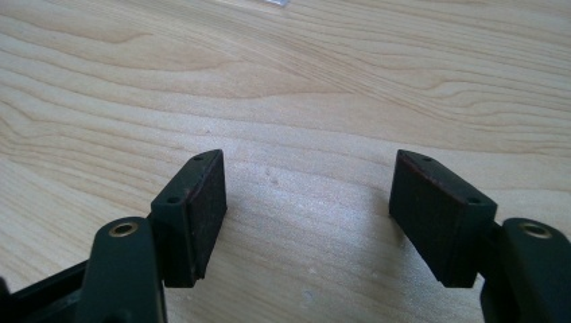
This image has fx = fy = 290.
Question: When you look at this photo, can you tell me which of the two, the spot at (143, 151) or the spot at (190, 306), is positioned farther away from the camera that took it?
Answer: the spot at (143, 151)

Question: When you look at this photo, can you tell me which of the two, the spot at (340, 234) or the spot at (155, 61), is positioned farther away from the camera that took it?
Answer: the spot at (155, 61)

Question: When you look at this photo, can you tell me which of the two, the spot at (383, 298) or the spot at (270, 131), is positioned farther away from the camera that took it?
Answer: the spot at (270, 131)

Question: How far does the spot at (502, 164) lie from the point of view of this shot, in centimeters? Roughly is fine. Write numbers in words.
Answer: twelve centimetres

